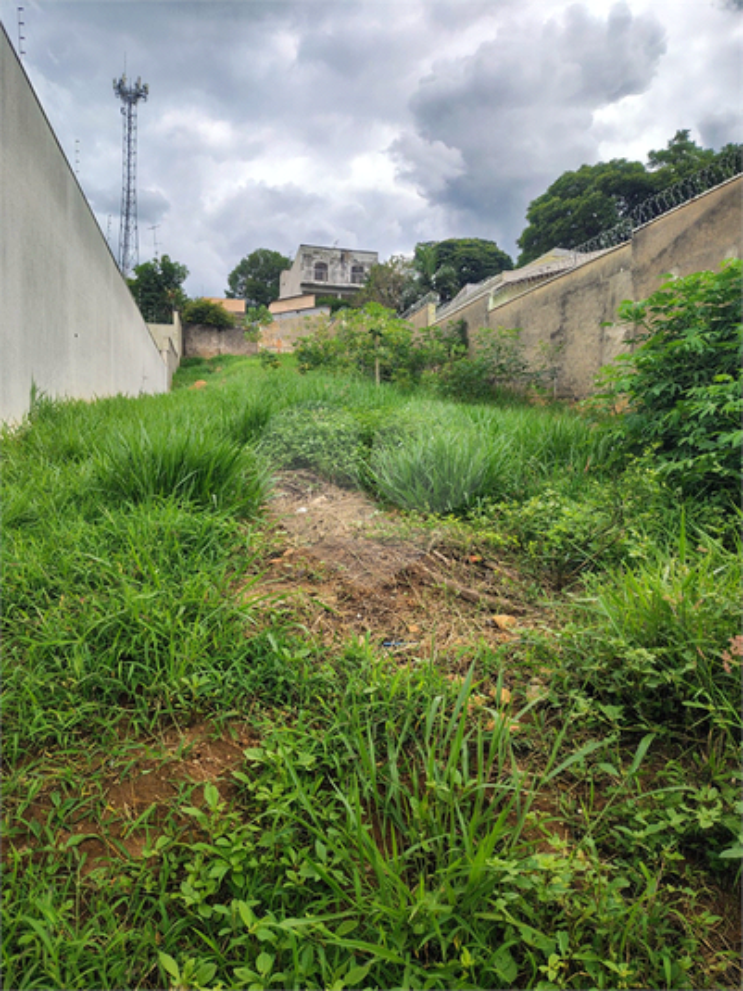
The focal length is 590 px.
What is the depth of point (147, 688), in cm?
287.0
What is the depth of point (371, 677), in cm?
295.3
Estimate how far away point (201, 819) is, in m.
2.450
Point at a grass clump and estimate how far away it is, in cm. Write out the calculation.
Position in the image: (180, 469)
Edge pixels: (97, 456), (265, 482)
Apparent size = sqrt((265 - 97)^2 + (482 - 456)^2) = 170 px
Real size ≈ 122.7 cm
Distance = focal length * real size / apparent size = 590 * 122.7 / 170 = 425.8 cm
